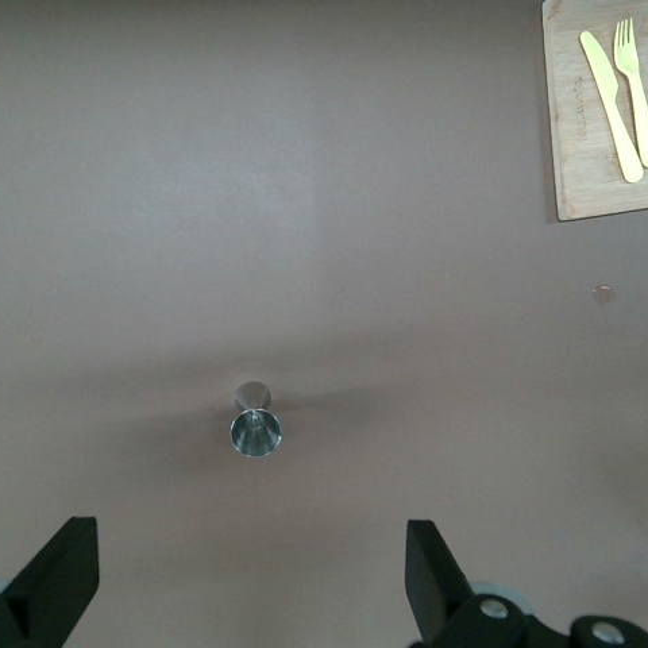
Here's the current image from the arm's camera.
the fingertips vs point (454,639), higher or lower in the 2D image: higher
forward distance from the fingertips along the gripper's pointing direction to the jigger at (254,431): 36.2 cm
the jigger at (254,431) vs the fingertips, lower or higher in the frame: higher
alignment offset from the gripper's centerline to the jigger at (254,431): left: 2.5 cm, down: 7.3 cm
